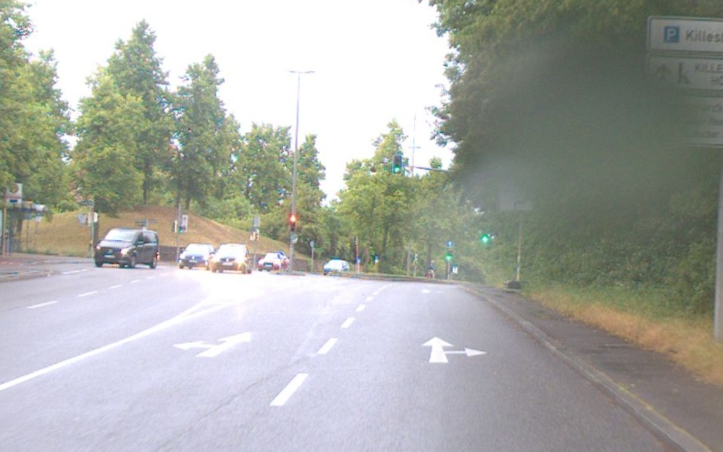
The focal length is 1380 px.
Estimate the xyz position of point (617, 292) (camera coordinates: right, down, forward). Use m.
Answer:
(4.84, 1.20, 26.01)

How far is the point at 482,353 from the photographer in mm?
19239

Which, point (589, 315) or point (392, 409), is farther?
point (589, 315)

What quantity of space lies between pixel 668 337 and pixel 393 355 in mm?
3701

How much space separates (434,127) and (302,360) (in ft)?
84.2

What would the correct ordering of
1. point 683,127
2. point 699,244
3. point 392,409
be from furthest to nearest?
point 699,244
point 683,127
point 392,409

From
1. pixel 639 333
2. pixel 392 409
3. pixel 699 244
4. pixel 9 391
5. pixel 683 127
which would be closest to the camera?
pixel 392 409

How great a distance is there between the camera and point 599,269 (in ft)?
108

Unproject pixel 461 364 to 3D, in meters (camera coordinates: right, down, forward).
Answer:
(1.26, 1.65, 17.33)

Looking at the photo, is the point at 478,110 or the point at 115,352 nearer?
the point at 115,352

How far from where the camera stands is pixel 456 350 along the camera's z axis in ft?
63.8

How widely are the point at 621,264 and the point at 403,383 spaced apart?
55.7ft

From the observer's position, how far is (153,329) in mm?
22505

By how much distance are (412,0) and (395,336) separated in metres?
5.44

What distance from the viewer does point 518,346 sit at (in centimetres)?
2060

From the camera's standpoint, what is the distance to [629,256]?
109ft

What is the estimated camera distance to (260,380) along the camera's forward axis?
590 inches

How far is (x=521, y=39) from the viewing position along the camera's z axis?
19.2 m

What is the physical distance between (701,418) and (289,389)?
461 cm

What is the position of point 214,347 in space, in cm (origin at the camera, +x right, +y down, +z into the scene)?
(-203, 162, 1939)

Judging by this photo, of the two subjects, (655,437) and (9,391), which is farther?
(9,391)

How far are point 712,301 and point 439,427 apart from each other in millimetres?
13474

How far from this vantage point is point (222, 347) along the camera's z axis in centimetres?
1957
